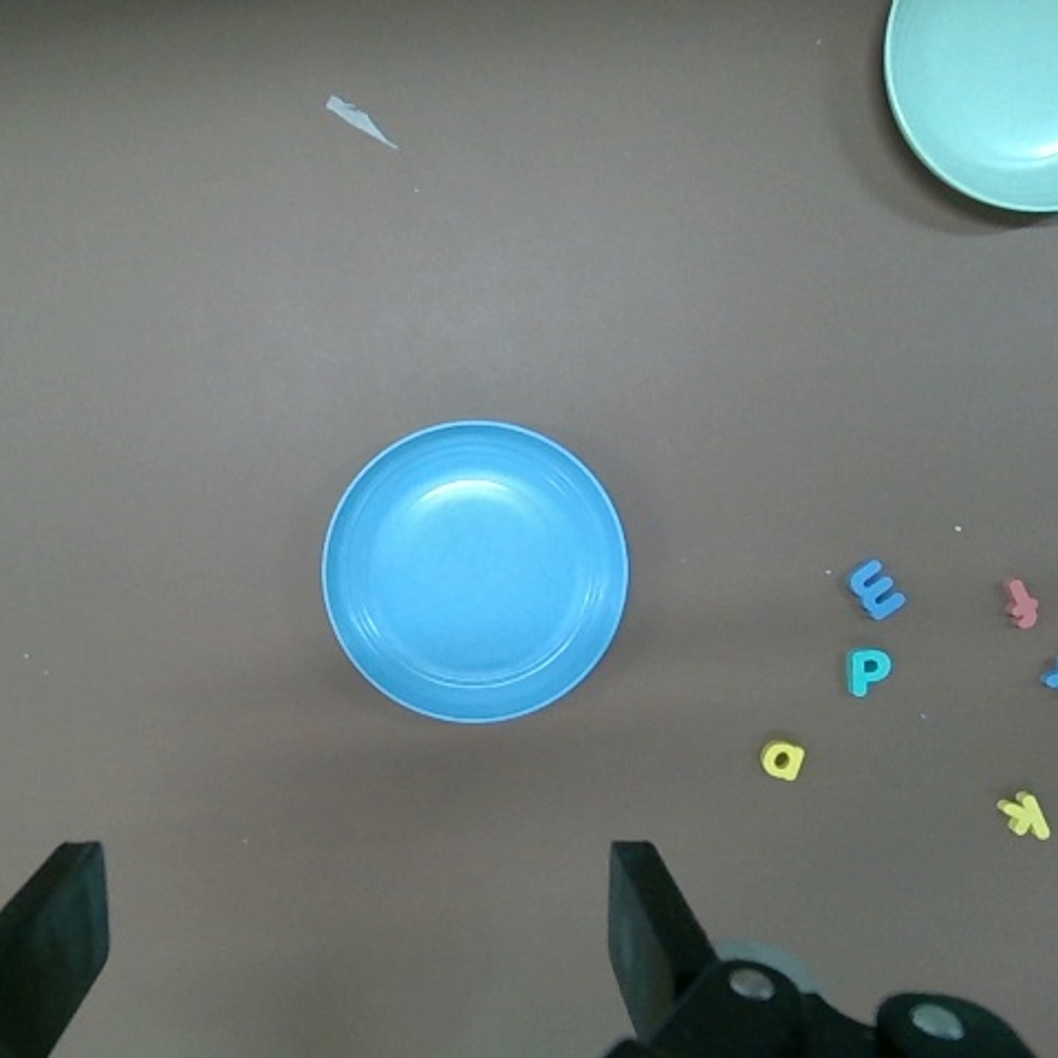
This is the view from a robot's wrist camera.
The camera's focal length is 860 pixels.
The breadth of the blue plate at <474, 545> is about 19.7 cm.
In this image, the depth of the blue plate at <474, 545> is roughly 57.0 cm.
